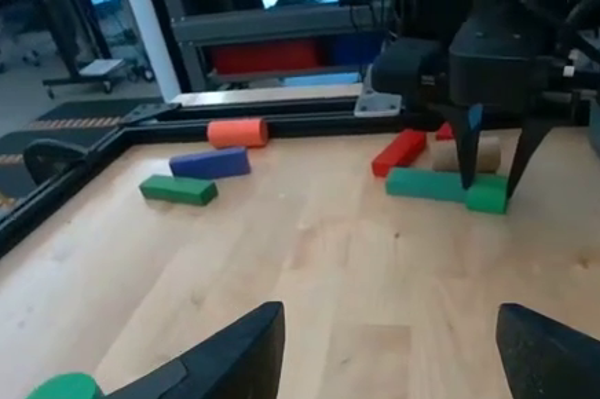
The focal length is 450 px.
How far ahead of your fingertips is the green half-round block at (69, 391), counting only the way the gripper faces, in meters? 0.055 m.
Must the jaws be moved left so they line up with the green half-round block at (69, 391)? Return a boolean. True
To aim the TCP right at the green half-round block at (69, 391), is that up or down in the image? Down.
